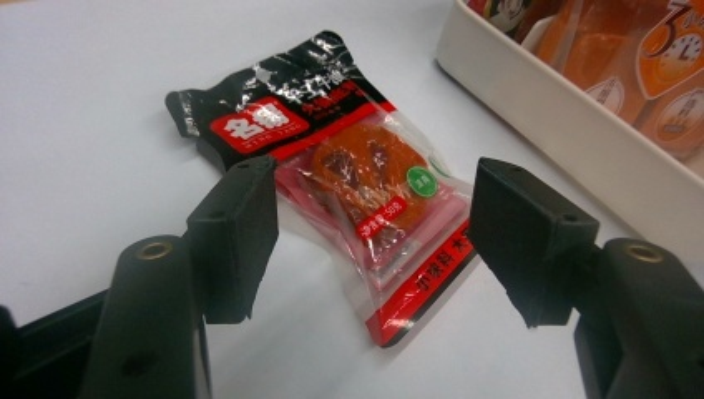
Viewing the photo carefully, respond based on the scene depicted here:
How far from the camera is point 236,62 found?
22.0 centimetres

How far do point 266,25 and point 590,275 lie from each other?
0.805ft

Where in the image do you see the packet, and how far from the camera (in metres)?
(349,200), 0.157 metres

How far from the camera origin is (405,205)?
0.540 ft

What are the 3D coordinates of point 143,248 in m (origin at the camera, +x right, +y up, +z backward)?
(-0.041, -0.010, -0.072)

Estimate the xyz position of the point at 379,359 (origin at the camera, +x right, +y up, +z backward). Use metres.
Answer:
(0.012, -0.065, -0.145)

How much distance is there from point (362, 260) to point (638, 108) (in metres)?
0.205

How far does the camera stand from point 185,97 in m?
0.174

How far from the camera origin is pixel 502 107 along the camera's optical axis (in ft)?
0.783

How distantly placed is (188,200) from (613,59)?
0.238 m

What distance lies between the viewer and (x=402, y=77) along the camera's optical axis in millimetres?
253

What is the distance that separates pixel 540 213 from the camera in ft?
0.260

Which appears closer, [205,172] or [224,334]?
[224,334]

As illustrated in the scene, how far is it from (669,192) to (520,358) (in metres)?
0.121

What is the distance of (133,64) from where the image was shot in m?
0.200

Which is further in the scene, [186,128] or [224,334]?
[186,128]

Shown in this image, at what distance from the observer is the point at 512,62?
21.6 cm
